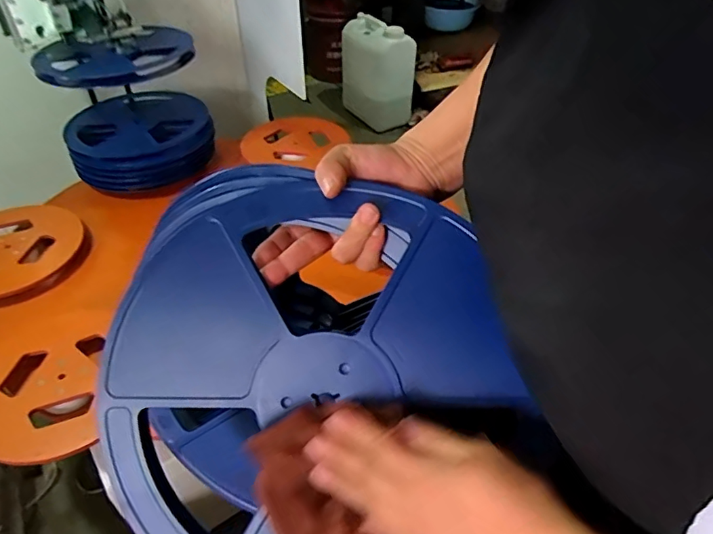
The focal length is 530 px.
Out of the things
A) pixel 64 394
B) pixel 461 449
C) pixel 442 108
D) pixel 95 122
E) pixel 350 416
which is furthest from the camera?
pixel 95 122

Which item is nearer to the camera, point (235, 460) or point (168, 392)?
point (168, 392)

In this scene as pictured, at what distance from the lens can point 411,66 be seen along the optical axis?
2.071 meters

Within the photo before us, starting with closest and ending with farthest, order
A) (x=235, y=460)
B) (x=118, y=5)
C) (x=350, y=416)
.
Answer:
(x=350, y=416)
(x=235, y=460)
(x=118, y=5)

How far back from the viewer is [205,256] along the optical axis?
0.394 m

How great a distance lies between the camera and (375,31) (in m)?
2.039

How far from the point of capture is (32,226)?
1.031 metres

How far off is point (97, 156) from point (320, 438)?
92.2 cm

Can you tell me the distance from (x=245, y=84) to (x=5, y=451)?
1.131 metres

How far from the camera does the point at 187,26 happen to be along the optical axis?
120.9 cm

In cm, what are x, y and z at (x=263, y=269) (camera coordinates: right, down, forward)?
(-6.9, 0.2, 39.1)

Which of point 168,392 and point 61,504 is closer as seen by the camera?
point 168,392

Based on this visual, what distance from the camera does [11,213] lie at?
3.419 feet

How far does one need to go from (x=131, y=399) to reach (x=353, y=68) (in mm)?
1890

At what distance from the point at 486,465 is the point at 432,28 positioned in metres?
2.542

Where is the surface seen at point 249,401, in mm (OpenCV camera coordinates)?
(-76, 96, 375)

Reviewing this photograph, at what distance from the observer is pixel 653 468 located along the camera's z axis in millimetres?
220

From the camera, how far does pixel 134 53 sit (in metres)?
1.064

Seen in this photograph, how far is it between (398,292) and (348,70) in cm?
187.2

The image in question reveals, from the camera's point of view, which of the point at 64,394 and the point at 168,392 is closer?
the point at 168,392

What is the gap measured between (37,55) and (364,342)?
3.285 ft

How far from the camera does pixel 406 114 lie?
2253 millimetres

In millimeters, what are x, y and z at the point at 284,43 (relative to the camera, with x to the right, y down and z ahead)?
(-157, -490, 1154)
